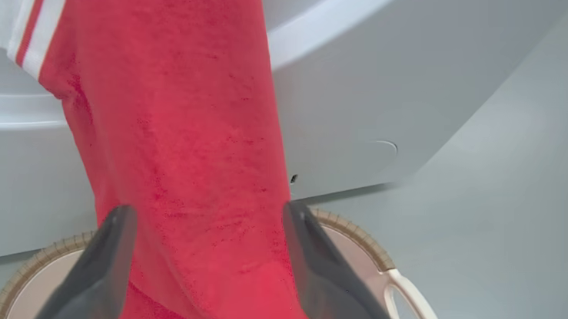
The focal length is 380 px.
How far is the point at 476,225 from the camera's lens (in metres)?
0.531

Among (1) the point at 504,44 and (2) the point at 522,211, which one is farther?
(2) the point at 522,211

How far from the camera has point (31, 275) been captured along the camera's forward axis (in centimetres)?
21.9

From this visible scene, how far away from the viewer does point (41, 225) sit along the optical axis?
28.4 centimetres

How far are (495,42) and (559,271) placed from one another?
1.369 feet

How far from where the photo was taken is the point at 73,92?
5.52 inches

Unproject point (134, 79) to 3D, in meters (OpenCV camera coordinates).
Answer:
(-0.053, -0.029, 0.129)

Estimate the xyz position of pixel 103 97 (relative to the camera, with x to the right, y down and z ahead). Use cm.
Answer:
(-6.6, -2.4, 13.0)

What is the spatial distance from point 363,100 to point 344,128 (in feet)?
0.107

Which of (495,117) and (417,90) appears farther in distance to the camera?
(495,117)

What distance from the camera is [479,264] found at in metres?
0.505

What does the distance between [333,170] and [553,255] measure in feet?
1.236

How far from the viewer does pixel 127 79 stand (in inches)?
5.05

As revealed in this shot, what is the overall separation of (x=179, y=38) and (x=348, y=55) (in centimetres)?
12.6

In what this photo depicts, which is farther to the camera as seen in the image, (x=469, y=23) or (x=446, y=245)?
(x=446, y=245)

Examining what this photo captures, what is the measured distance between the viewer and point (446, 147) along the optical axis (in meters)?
0.574

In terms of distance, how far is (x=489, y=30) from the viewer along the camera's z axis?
25.2 cm

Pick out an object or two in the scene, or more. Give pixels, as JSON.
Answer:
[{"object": "clothes", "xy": [165, 109]}, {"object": "basket", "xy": [357, 237]}]
